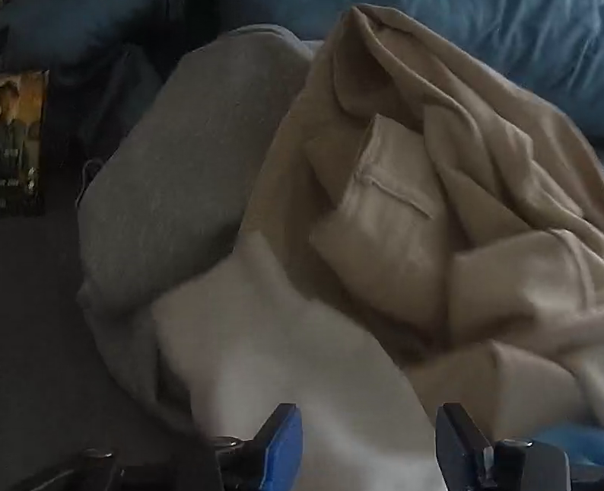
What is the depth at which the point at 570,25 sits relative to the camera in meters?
0.67

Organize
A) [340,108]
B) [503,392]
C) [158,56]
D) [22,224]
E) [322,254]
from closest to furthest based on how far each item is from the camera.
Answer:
[503,392], [322,254], [340,108], [22,224], [158,56]

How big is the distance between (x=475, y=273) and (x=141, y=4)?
0.47 meters

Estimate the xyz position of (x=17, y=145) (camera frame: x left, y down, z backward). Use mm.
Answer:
(287, -102, -518)

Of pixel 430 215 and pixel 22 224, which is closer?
pixel 430 215

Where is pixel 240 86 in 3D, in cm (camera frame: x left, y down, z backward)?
(4.4, -10.8, -37.9)

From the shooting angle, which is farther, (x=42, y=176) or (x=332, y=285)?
(x=42, y=176)

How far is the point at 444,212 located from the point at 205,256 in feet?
0.46

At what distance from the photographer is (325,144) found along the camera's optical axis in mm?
335

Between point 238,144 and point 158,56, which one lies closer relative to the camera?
point 238,144

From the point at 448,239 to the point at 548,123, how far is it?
0.360 ft

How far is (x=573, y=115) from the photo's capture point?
67.7 centimetres

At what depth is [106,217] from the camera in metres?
0.34

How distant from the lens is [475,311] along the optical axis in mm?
264

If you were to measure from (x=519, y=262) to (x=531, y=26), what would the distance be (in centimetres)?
50.3

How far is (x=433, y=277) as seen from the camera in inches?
11.17

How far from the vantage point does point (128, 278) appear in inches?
12.95

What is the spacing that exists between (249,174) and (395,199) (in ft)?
0.33

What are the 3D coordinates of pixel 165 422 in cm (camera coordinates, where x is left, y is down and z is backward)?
(7.9, 9.8, -30.5)

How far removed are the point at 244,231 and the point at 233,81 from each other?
0.414 ft

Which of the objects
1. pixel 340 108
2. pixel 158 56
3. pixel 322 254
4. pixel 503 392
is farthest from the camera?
pixel 158 56

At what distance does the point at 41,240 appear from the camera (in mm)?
476

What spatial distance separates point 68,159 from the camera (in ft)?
1.86
